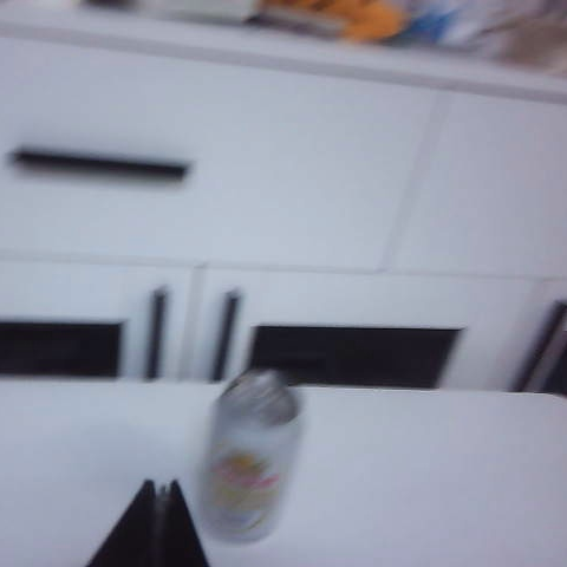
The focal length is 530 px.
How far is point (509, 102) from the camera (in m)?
0.50
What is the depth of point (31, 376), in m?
0.58
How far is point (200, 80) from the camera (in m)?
0.45
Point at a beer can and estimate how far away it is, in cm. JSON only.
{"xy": [254, 455], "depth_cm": 35.2}
